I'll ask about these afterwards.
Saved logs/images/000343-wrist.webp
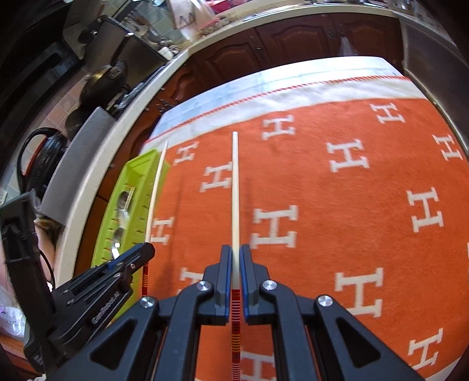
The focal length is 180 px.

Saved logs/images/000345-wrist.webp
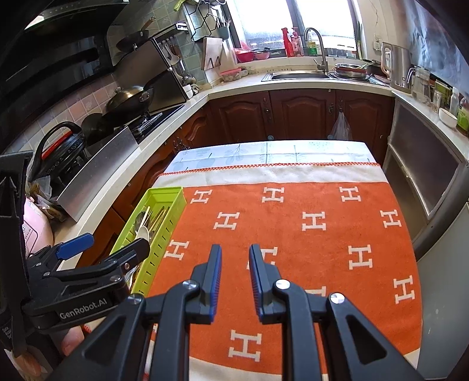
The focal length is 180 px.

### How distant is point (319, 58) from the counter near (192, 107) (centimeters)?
101.6

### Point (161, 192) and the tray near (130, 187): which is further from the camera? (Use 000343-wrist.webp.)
tray near (130, 187)

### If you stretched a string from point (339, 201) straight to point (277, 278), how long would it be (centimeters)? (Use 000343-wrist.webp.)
9.8

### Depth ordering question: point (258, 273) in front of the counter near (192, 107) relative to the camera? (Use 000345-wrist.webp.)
Yes.

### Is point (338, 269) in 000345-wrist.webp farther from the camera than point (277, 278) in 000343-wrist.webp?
Yes.

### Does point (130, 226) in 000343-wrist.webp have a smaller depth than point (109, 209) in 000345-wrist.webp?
Yes.

